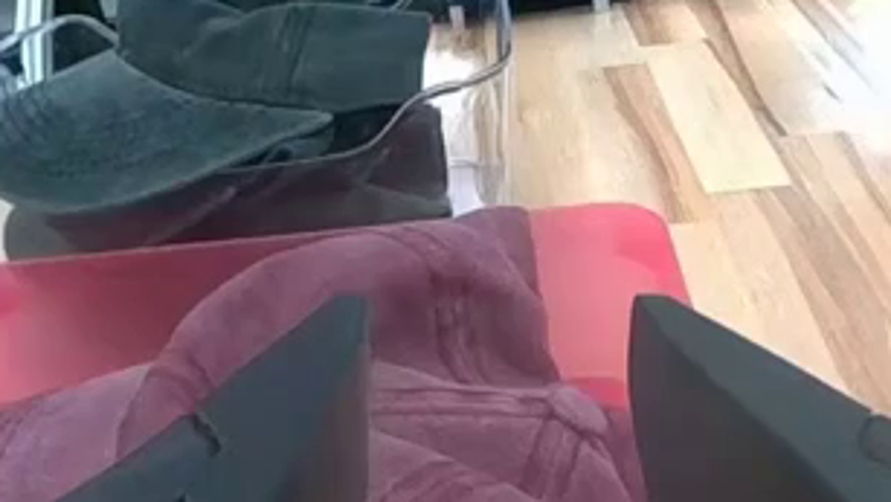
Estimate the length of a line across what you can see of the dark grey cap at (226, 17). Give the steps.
True size ≈ 12.4 cm
Opposite edges: (117, 5), (428, 40)
Apparent size = sqrt((428 - 117)^2 + (40 - 5)^2) = 313 px
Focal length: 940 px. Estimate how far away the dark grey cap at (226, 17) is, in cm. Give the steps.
Distance from the camera = focal length * true size / apparent size = 940 * 12.4 / 313 = 37.2 cm
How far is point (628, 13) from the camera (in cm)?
68.9
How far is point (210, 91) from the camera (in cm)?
35.5
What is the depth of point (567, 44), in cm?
65.2
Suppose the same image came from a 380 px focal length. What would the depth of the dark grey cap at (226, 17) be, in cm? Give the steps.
Distance from the camera = focal length * true size / apparent size = 380 * 12.4 / 313 = 15.1 cm
